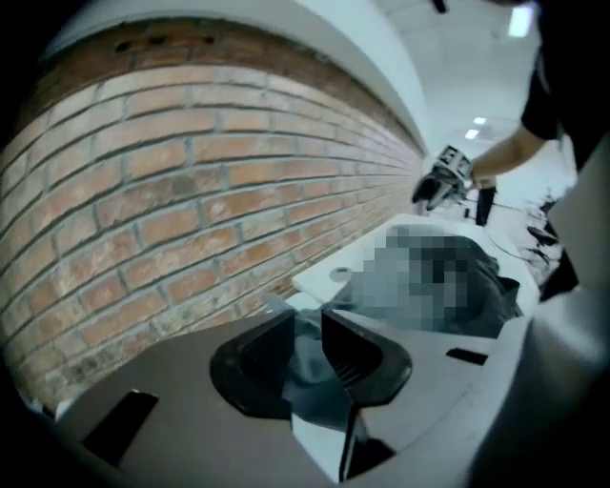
Q1. Estimate the camera's range to the surface at (195, 134). Tell me briefly.
A1. About 18.4 cm from the camera.

Q2. The surface at (228, 318) is how far from the camera? Tell me briefly.
A2. Roughly 29.9 cm from the viewpoint.

Q3. Assess if the surface at (200, 315) is at a larger distance from the camera than the surface at (223, 333). Reply YES or NO.
A3. YES

Q4. What's the camera's distance to the surface at (236, 133)? Tell me briefly.
A4. Roughly 23.2 cm.

